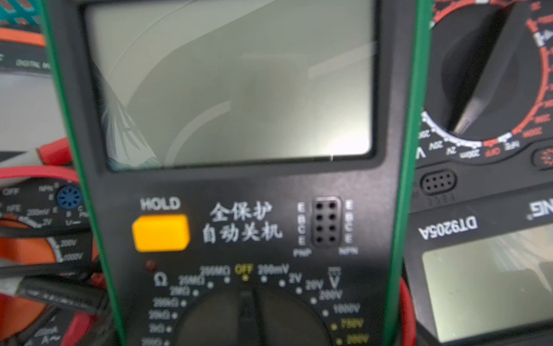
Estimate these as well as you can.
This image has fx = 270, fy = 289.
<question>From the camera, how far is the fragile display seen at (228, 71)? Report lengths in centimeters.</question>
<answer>Approximately 5.4 cm.</answer>
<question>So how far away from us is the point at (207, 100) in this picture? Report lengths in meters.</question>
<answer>Approximately 0.055 m.</answer>
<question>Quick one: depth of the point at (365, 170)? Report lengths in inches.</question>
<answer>Approximately 2.3 in.</answer>
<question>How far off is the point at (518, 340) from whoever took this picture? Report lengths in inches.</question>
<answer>Approximately 4.3 in.</answer>
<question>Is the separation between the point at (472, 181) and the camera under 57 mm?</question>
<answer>No.</answer>
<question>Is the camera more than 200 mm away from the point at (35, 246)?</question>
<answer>No.</answer>
